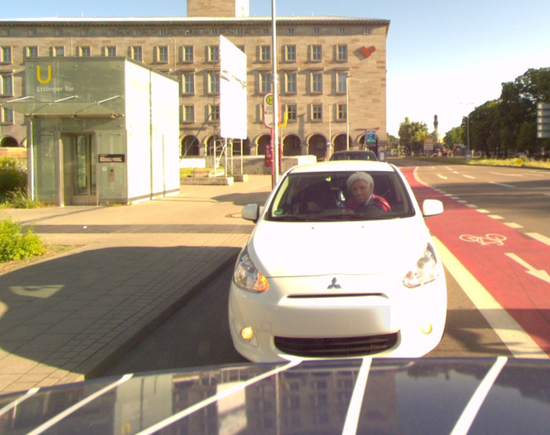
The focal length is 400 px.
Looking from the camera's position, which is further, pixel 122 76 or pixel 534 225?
pixel 122 76

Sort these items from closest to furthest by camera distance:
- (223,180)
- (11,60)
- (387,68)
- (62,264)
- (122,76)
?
(62,264), (122,76), (223,180), (387,68), (11,60)

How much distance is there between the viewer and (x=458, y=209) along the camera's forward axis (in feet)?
34.3

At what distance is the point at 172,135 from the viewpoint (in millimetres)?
15126

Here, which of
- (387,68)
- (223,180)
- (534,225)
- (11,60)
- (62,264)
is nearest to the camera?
(62,264)

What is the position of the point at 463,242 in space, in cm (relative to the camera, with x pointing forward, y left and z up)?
(684, -346, -50)

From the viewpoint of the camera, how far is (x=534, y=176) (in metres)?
20.1

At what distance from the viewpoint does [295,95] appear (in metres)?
54.7

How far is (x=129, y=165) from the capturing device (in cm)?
1275

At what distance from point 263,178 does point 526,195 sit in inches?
641

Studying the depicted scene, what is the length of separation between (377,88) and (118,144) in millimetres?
46440

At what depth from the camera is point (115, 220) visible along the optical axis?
11.0 m

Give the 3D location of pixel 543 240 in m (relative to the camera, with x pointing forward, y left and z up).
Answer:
(6.43, -4.83, -0.48)

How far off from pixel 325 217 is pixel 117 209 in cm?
941

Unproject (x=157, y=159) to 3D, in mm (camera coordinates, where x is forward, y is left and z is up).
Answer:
(14345, 3675, 2018)

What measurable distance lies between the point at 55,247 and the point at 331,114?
49.5m

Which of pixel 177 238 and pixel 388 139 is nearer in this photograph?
pixel 177 238

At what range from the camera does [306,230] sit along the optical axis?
192 inches

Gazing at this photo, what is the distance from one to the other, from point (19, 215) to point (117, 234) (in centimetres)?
494

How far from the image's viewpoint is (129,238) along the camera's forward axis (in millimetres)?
8588

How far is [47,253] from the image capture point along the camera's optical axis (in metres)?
7.68

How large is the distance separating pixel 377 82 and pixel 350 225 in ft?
173

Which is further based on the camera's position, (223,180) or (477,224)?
(223,180)
